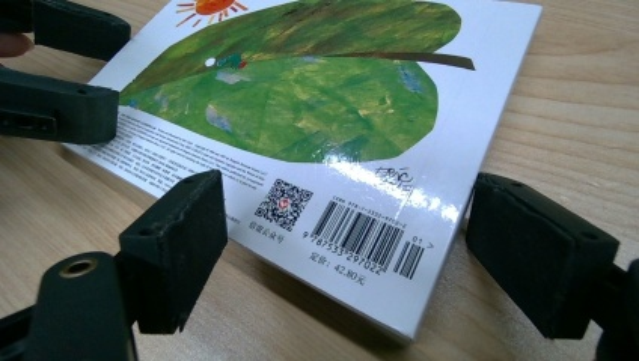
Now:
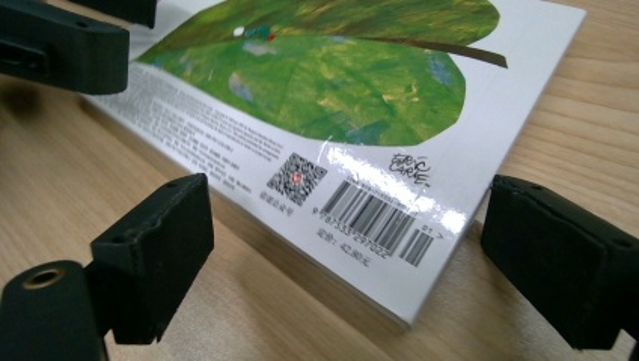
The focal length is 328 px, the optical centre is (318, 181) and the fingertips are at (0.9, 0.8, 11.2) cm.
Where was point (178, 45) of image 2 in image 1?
[152, 83]
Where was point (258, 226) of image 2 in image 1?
[250, 256]
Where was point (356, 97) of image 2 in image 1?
[332, 115]
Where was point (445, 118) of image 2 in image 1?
[421, 126]
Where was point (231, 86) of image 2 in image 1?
[208, 118]
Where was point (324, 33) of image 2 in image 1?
[294, 55]
